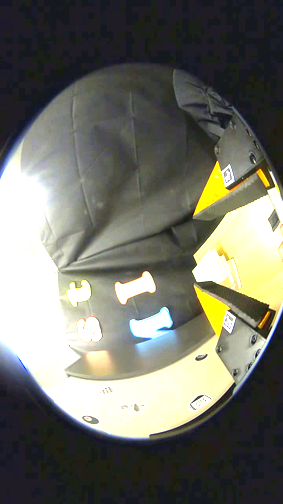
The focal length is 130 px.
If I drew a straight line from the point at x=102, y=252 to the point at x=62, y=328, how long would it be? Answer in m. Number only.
0.799
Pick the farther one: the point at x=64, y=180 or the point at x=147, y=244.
point at x=147, y=244
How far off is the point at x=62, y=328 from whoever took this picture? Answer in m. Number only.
0.685
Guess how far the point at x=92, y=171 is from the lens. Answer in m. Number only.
0.509
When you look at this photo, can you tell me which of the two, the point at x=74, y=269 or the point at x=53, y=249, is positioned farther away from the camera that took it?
point at x=74, y=269
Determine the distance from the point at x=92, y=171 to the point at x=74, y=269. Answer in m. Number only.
0.814
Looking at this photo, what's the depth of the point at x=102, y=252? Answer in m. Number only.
0.898
